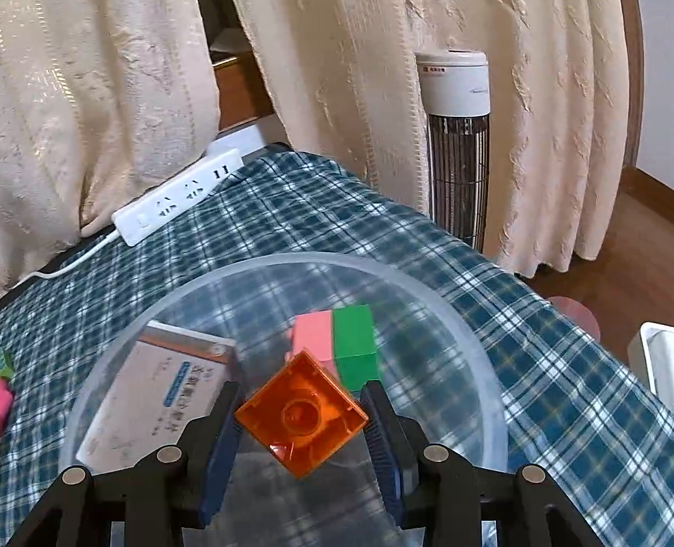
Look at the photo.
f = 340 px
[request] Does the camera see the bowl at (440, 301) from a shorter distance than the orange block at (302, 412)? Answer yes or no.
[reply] no
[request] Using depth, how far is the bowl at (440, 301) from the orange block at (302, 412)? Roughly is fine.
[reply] 87 millimetres
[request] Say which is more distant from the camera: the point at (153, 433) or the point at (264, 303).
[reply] the point at (264, 303)
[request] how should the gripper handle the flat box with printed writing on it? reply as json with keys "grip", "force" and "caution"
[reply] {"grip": "pinch it across two opposite sides", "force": "light", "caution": "don't squeeze hard or the box could crush"}
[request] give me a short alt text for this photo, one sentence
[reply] a two-fingered gripper holds a block above a clear round container on a checked tablecloth.
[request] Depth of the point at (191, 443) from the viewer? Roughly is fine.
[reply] 74 millimetres
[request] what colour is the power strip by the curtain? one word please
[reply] white
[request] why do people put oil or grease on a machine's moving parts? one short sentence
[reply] it cuts friction so the parts move smoothly and wear out more slowly.
